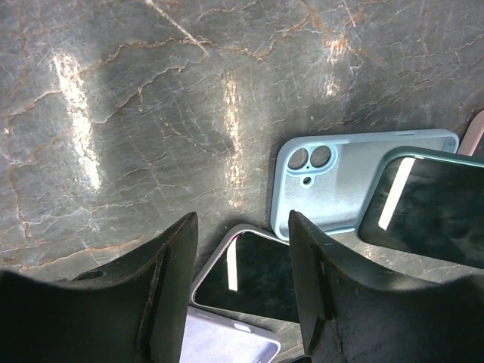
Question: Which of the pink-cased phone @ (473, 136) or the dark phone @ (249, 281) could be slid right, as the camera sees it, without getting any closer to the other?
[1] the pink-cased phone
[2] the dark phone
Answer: 1

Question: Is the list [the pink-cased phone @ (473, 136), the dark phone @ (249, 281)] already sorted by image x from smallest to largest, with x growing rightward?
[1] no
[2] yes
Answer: 1

